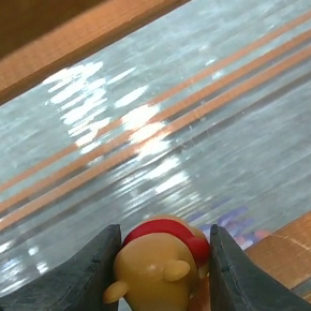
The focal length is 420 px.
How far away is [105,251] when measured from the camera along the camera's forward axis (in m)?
0.117

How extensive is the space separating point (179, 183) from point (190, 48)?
4.53 inches

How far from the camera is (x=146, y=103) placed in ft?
1.135

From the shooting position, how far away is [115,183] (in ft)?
1.078

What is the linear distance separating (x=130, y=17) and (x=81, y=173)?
176mm

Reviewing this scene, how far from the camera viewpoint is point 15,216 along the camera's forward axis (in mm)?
334

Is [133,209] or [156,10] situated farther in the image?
[133,209]

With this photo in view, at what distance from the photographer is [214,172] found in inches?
12.56

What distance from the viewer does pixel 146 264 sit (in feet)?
0.394

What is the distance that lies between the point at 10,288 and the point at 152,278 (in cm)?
23.6

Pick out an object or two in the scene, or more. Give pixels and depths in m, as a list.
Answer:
- tan-and-red toy [152, 293]: 0.119 m

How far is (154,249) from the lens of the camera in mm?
124

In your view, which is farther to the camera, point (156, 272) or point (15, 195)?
point (15, 195)

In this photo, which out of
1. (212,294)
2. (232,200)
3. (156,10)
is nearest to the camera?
(212,294)

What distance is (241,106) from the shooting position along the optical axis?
330 mm

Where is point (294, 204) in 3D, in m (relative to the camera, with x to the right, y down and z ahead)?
(0.103, 0.036, 0.304)

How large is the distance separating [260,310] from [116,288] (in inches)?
2.05

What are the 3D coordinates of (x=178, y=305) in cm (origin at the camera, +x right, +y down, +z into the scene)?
(0.7, 4.4, 12.2)
